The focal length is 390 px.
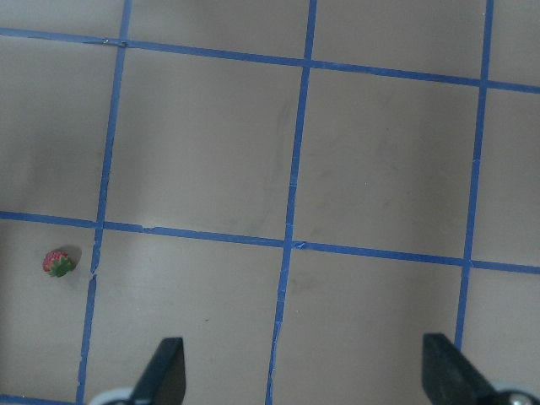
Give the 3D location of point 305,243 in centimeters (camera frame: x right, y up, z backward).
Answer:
(4.4, -5.1, -50.7)

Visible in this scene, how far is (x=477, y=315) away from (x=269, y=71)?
41.9cm

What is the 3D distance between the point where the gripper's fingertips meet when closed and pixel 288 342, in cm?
36.8

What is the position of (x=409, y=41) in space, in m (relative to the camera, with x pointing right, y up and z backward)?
(0.181, 0.211, -0.510)

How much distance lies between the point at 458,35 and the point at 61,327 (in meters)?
0.640

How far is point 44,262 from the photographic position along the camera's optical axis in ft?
1.595

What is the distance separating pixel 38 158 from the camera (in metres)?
0.500

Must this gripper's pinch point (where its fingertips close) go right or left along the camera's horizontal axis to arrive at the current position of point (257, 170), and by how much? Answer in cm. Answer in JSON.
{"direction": "left", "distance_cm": 2.9}

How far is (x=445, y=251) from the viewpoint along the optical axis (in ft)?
1.677

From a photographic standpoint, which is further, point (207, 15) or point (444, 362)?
point (207, 15)

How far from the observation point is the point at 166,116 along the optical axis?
50.4cm

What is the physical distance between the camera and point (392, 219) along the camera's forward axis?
510 mm

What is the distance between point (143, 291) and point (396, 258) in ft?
1.078

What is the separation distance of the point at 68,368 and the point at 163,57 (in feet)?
1.368

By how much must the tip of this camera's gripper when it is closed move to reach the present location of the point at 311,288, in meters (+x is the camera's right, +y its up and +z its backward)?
(0.040, -0.052, -0.347)

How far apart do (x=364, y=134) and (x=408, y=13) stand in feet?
0.552

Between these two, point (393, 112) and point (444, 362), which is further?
point (393, 112)

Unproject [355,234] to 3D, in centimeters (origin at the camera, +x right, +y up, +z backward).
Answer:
(11.0, -4.0, -50.9)

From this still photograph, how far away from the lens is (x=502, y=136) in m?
0.512

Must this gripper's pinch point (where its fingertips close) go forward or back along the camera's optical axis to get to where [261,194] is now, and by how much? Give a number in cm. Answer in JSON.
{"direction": "forward", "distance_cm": 34.6}

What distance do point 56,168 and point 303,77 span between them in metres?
0.338

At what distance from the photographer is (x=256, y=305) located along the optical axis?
1.660ft

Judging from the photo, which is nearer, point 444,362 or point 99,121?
point 444,362

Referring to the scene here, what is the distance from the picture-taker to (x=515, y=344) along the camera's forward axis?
0.513 meters

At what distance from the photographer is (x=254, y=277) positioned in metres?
0.506
